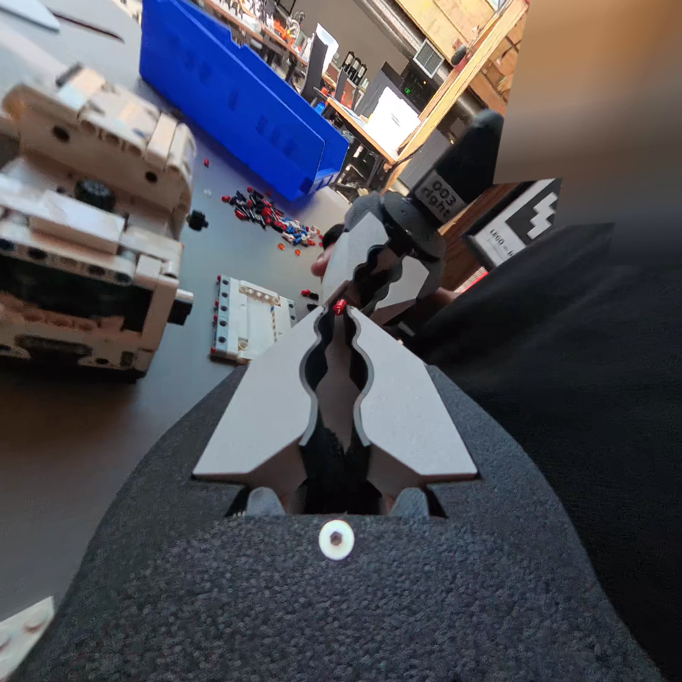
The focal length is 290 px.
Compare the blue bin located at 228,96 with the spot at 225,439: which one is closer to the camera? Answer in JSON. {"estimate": "spot at 225,439"}
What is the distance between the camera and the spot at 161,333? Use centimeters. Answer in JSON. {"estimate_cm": 13.5}
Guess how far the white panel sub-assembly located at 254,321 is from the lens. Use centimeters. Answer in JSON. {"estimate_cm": 24.5}
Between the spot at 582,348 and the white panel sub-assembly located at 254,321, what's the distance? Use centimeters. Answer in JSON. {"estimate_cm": 23.7}
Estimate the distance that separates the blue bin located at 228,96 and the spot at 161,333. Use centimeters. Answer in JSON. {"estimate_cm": 43.2}
